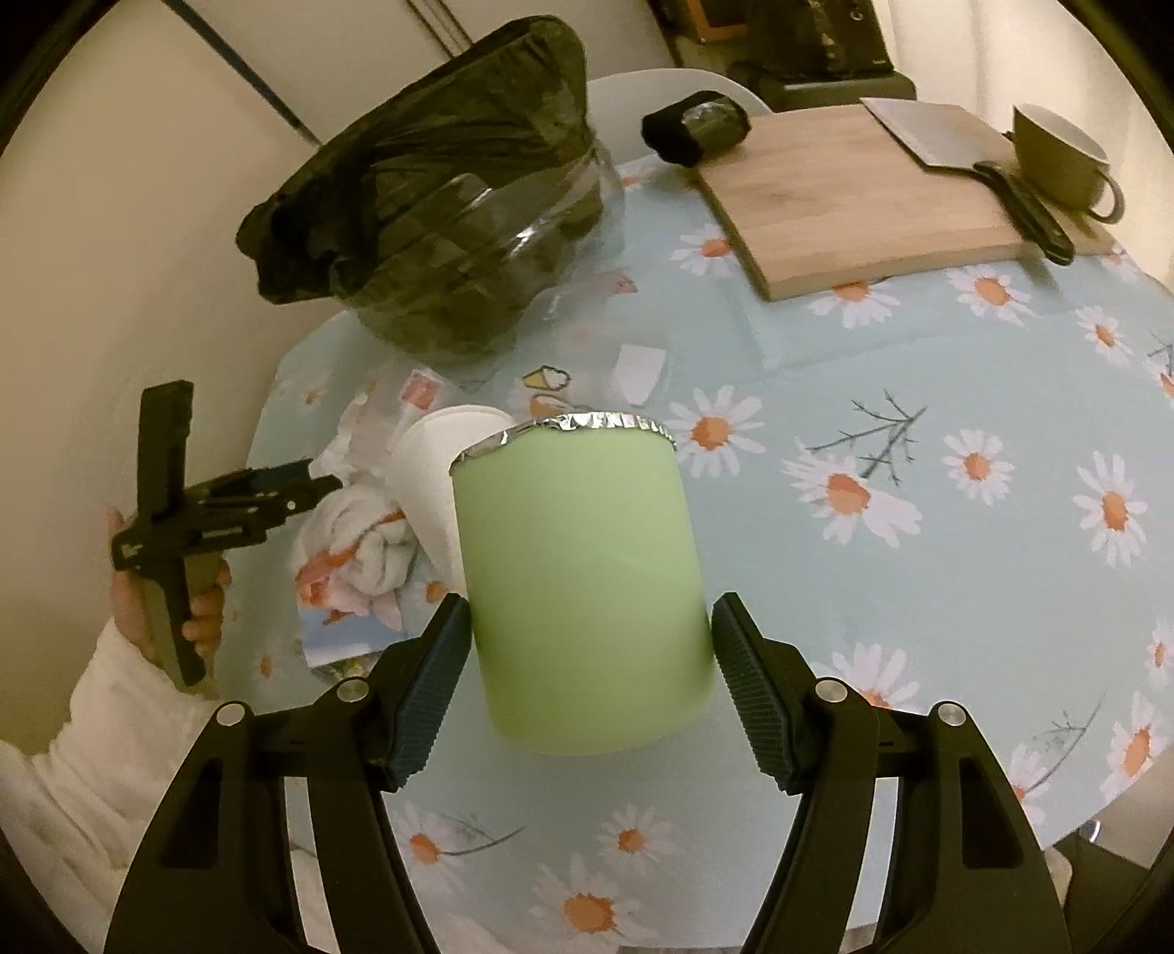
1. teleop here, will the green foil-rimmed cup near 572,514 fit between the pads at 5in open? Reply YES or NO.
YES
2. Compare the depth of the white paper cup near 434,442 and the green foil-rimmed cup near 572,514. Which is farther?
The white paper cup
